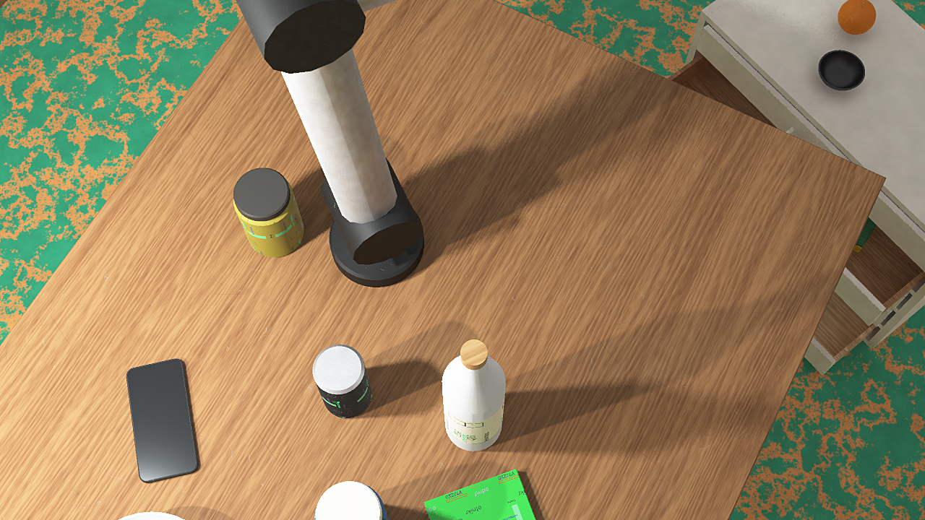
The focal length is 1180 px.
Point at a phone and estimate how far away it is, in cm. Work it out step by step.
Position in the image: (162, 420)
Edge pixels: (152, 363), (170, 477)
Size in the image = sqrt((170 - 152)**2 + (477 - 363)**2) = 115 px
True size ~ 16.0 cm
Depth = focal length * true size / size in the image = 1180 * 16.0 / 115 = 164.2 cm
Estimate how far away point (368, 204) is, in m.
1.461
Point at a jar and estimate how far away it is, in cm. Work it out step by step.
Position in the image: (268, 212)
Edge pixels: (240, 221), (296, 203)
Size in the image = sqrt((296 - 240)**2 + (221 - 203)**2) = 59 px
True size ~ 7.8 cm
Depth = focal length * true size / size in the image = 1180 * 7.8 / 59 = 156.0 cm
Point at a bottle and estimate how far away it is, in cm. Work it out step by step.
Position in the image: (473, 398)
Edge pixels: (443, 395), (504, 395)
Size in the image = 504 - 443 = 61 px
True size ~ 7.2 cm
Depth = focal length * true size / size in the image = 1180 * 7.2 / 61 = 139.3 cm
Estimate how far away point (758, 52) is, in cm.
217.4
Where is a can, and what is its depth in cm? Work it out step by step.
Position in the image: (342, 380)
Edge pixels: (318, 390), (365, 372)
Size in the image = sqrt((365 - 318)**2 + (390 - 372)**2) = 50 px
True size ~ 6.3 cm
Depth = focal length * true size / size in the image = 1180 * 6.3 / 50 = 148.7 cm
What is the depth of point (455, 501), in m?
1.522
